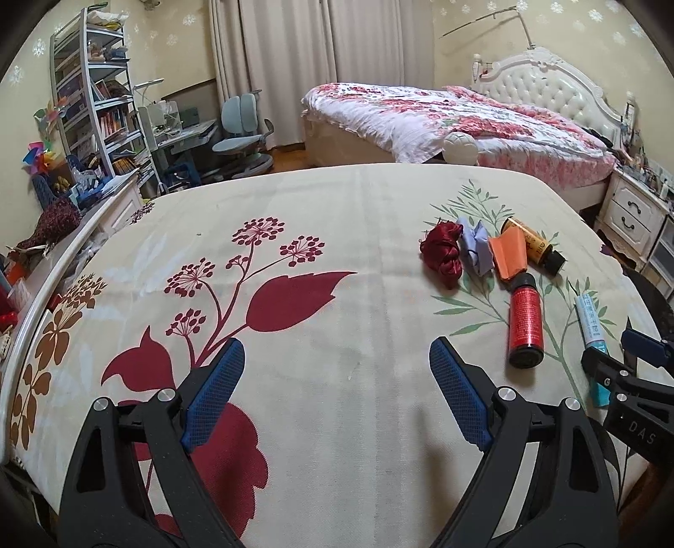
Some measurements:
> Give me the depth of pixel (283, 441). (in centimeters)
11.1 centimeters.
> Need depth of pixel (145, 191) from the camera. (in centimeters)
145.4 centimeters.
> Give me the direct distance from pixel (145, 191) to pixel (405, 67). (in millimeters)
2973 millimeters.
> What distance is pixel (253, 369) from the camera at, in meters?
0.145 meters.
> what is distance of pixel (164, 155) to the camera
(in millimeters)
1510 millimeters.
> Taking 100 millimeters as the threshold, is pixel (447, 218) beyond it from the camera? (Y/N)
Y.
